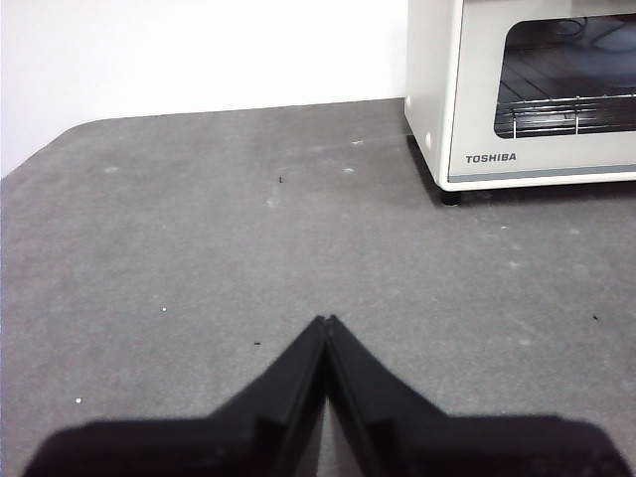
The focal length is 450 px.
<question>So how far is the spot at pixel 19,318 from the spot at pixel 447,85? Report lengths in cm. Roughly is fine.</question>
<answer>35 cm</answer>
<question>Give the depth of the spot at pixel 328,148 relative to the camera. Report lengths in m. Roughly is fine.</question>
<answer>0.55 m</answer>
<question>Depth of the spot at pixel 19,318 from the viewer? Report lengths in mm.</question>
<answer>322 mm</answer>
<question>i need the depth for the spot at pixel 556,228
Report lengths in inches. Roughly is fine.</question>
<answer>15 in</answer>
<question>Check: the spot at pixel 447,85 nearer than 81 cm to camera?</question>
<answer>yes</answer>
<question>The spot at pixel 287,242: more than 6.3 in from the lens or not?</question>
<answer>yes</answer>
